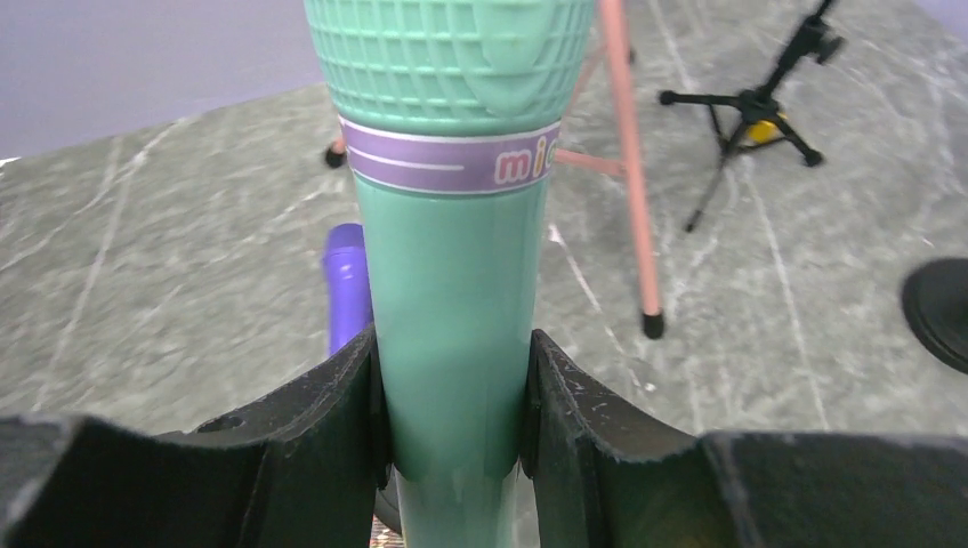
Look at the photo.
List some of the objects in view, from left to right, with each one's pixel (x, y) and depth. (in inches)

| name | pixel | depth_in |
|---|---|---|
| black round base | [335, 160] | 19.9 |
| purple cylindrical object | [344, 260] | 16.0 |
| pink metal stand | [615, 46] | 12.1 |
| black round base | [653, 325] | 16.4 |
| yellow object | [763, 131] | 20.5 |
| black tripod | [814, 37] | 14.7 |
| black round base | [935, 296] | 17.1 |

